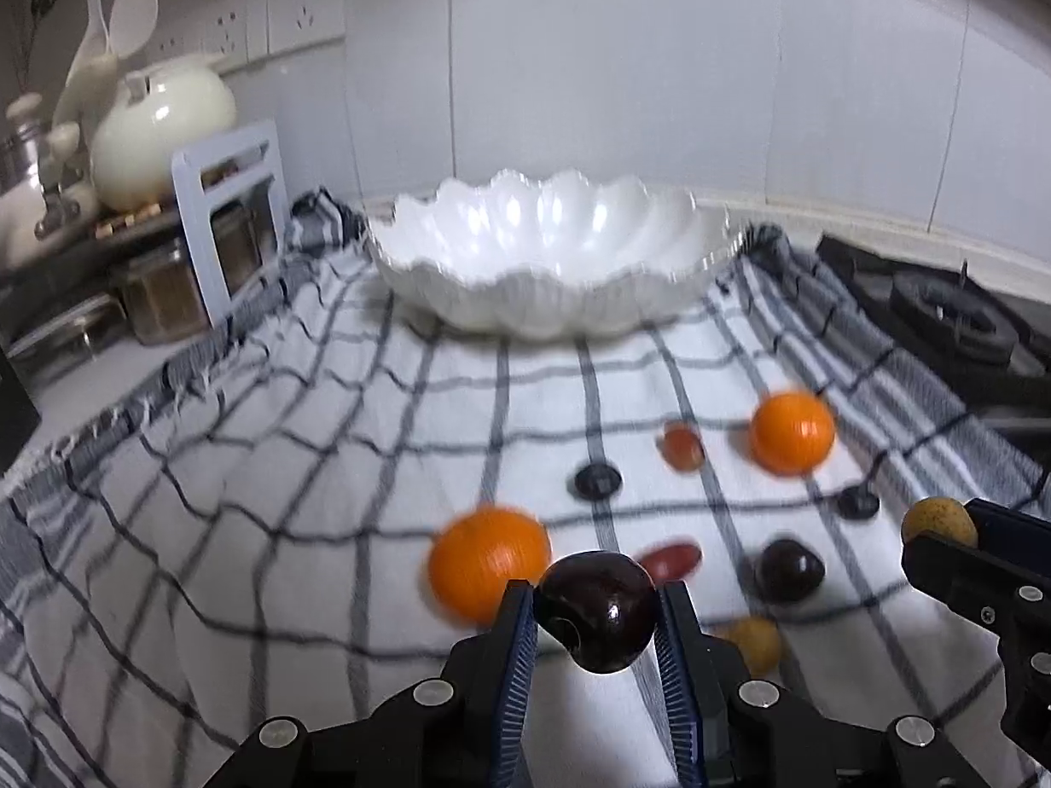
Would a 1.8 cm slot accommodate the glossy dark cherry at pixel 593,599 widthwise?

No

Which one is closer up, the glossy dark cherry at pixel 593,599 or the white scalloped bowl?

Should be the glossy dark cherry.

In the actual world, the white scalloped bowl at pixel 555,257 is how far from the glossy dark cherry at pixel 593,599?

Roughly 40.0 cm in a straight line.

